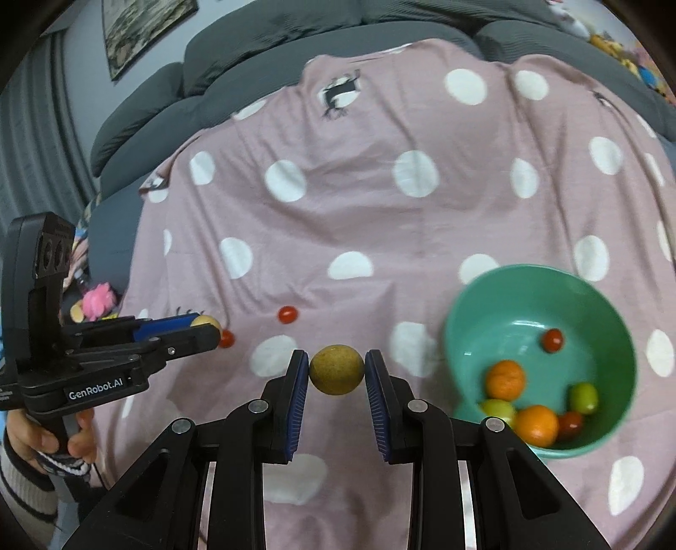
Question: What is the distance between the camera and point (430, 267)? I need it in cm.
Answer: Somewhere near 38.8 cm.

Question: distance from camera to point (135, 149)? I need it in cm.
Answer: About 58.1 cm from the camera.

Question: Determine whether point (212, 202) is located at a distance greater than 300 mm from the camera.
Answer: Yes.

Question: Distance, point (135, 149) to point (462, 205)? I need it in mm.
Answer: roughly 966 mm

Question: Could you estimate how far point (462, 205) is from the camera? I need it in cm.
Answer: Close to 35.9 cm.

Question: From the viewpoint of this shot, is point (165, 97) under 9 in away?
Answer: No.

